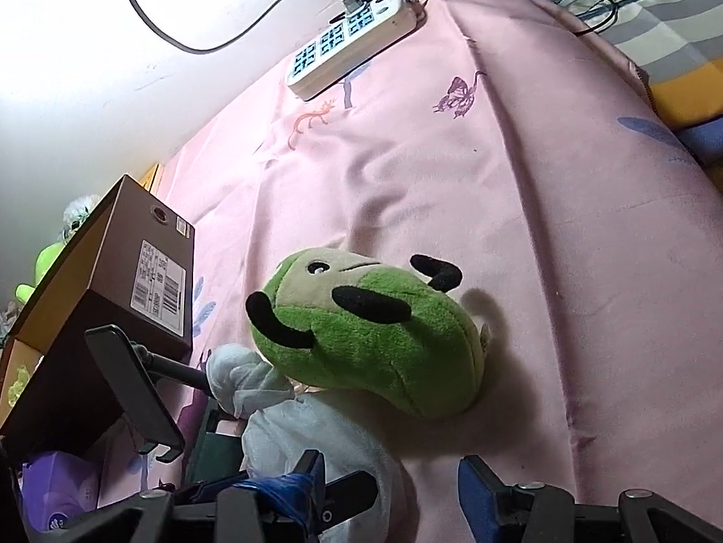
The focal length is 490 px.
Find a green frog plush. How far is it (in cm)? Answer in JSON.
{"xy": [380, 317], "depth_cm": 19.1}
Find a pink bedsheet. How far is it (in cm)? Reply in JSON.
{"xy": [650, 355], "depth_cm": 19.4}
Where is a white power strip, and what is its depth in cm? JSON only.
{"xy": [380, 23], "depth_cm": 44.5}
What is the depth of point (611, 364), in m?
0.20
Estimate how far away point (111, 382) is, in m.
0.28
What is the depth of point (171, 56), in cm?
59.9
